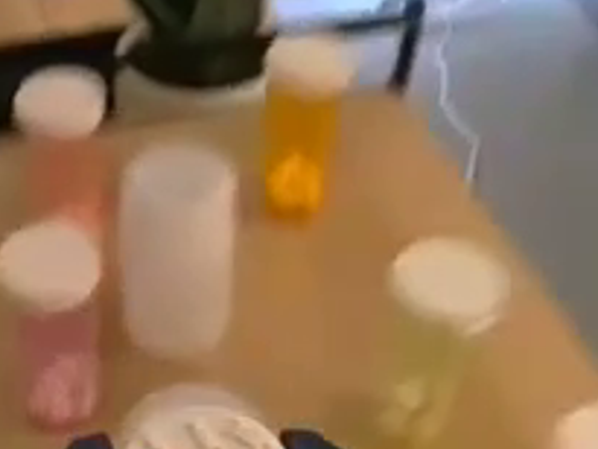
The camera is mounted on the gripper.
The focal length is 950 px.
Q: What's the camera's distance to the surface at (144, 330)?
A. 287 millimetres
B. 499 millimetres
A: A.
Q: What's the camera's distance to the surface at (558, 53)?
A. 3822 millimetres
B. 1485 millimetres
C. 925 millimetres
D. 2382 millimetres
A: D.
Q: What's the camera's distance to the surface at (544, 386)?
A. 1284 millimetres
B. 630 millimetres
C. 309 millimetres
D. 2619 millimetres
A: C.
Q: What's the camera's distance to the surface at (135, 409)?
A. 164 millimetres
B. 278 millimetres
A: B.
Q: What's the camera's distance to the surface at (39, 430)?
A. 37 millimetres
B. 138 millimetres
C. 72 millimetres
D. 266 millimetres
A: D.
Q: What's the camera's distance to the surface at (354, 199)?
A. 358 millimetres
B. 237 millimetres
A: A.
